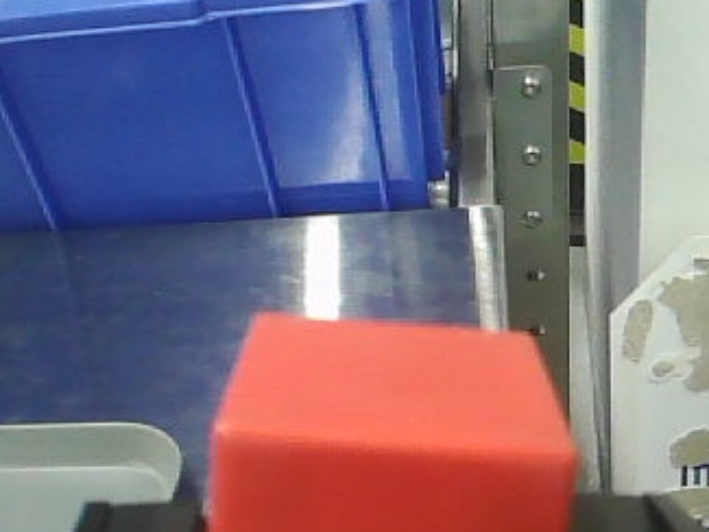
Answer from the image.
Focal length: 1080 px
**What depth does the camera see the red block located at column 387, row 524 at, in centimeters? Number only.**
9.8

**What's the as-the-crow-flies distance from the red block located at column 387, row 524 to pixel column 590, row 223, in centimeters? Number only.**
101.2

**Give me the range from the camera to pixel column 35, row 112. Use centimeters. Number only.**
59.2

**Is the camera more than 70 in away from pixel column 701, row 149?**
No

